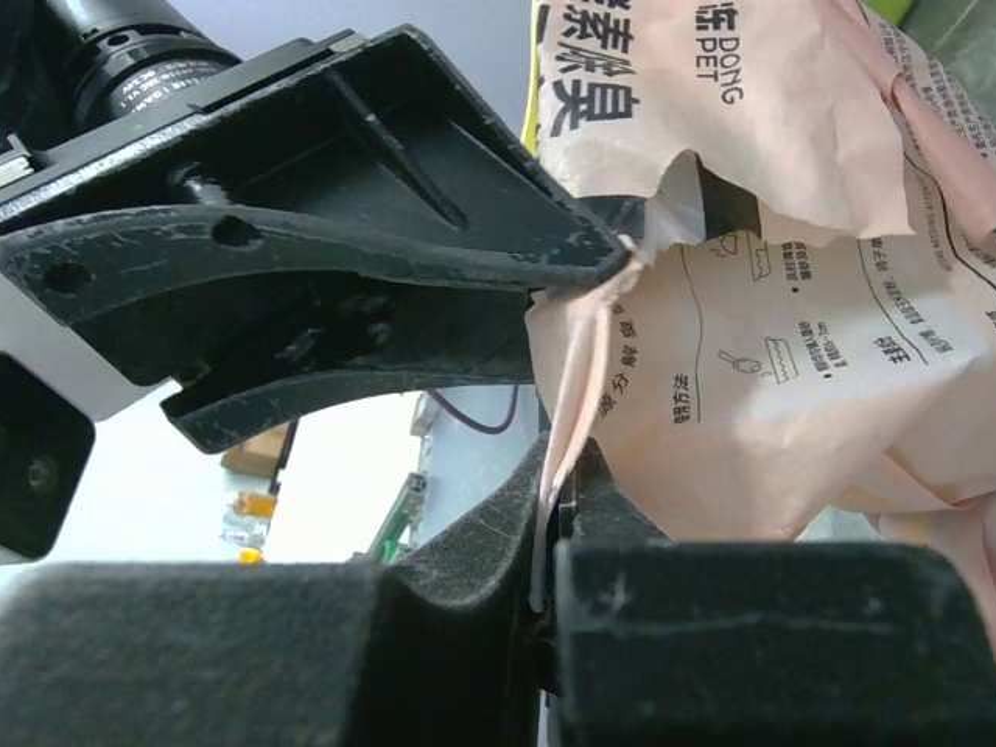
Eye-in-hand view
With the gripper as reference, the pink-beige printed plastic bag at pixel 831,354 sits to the right.
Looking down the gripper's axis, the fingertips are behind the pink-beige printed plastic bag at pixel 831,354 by 0.02 meters.
